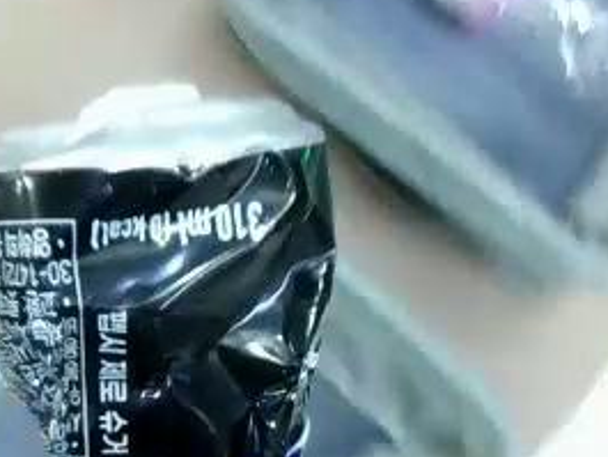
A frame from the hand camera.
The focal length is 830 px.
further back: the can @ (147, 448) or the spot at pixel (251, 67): The spot at pixel (251, 67).
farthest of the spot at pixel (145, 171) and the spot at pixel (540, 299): The spot at pixel (540, 299).
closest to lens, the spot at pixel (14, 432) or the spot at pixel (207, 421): The spot at pixel (207, 421).
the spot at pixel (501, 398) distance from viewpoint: 40.2 cm.
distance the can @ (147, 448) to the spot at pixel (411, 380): 28.3 cm.
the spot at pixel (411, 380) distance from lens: 37.4 cm.
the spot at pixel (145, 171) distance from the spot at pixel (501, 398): 33.8 cm.
